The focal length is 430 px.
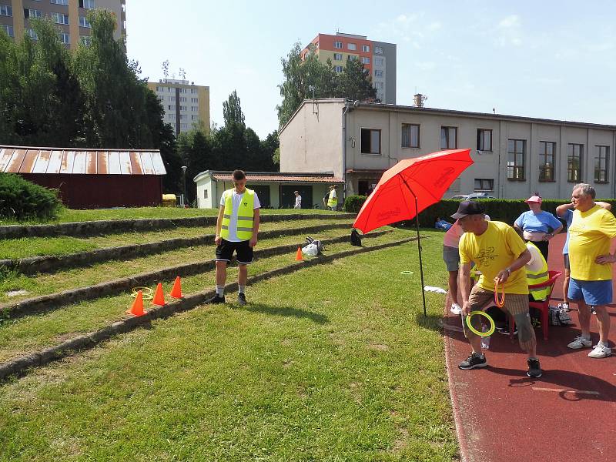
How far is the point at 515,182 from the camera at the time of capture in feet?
106

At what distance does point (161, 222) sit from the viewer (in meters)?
10.3

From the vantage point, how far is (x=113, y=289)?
619 cm

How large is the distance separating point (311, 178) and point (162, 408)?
25474 millimetres

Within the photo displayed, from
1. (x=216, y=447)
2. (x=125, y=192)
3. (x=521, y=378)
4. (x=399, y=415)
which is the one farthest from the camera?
(x=125, y=192)

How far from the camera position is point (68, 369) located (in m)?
4.02

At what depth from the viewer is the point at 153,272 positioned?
6.92 m

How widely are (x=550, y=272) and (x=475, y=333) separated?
2.47 m

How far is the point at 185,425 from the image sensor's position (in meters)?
3.32

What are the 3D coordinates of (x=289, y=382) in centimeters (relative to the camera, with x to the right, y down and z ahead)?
(-17, 144, 407)

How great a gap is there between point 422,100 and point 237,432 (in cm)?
3784

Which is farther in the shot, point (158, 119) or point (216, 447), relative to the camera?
point (158, 119)

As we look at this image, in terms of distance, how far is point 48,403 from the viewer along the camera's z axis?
11.3 ft

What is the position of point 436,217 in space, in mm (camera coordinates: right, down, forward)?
(6596, -689, 21891)

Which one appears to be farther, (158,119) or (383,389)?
(158,119)

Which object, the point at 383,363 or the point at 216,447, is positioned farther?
the point at 383,363

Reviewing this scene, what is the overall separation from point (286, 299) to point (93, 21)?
41.8 m

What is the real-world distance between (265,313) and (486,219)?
3232 mm

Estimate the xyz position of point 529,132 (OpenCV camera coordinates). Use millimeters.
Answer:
(16793, -7506, 32469)

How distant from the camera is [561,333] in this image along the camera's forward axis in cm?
583

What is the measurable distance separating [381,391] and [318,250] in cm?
699

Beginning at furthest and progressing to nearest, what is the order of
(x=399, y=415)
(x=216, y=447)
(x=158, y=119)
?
(x=158, y=119) → (x=399, y=415) → (x=216, y=447)

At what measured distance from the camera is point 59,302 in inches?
212
